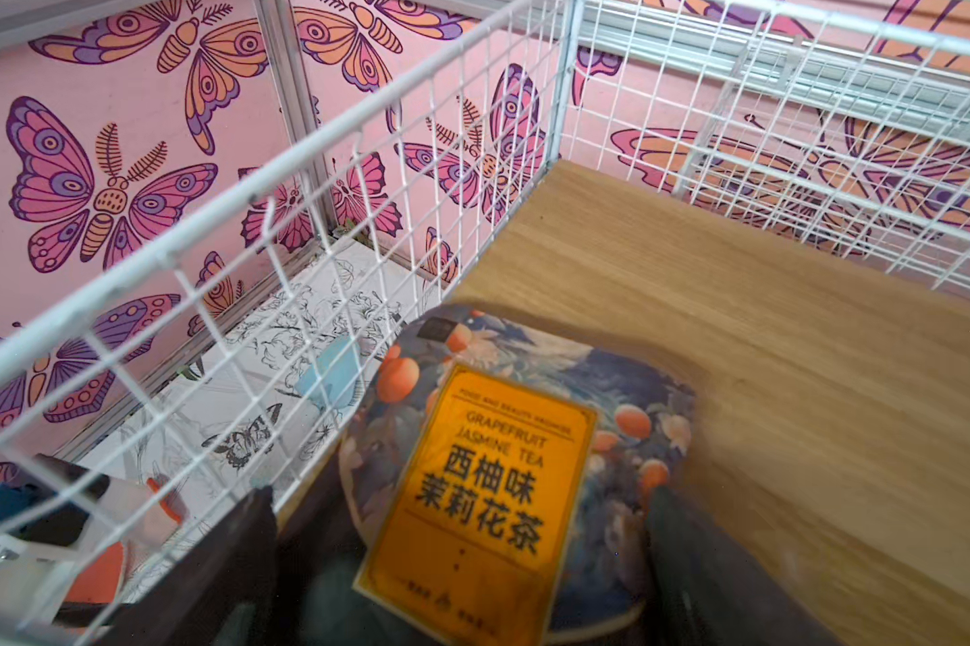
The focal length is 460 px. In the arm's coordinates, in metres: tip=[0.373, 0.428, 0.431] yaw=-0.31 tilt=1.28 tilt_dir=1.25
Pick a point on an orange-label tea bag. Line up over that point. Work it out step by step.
Orange-label tea bag: pixel (491, 493)
Where the gripper would land: (465, 517)
Gap right in the image ≈ 0.005 m
Gap up in the image ≈ 0.003 m
Image right, in the arm's axes = (cos(yaw), sin(yaw)) = (cos(-0.31), sin(-0.31)) = (0.952, -0.305)
Image up, in the arm's axes = (-sin(yaw), cos(yaw)) = (0.305, 0.952)
Move = gap right × image right + gap up × image up = 0.005 × (0.952, -0.305) + 0.003 × (0.305, 0.952) = (0.006, 0.001) m
Target = tip + move = (0.373, 0.428) + (0.006, 0.001) = (0.379, 0.429) m
Length of the move = √(0.006² + 0.001²) = 0.006 m
Lined up before the move (within 0.02 m)? 0.006 < 0.02, so yes
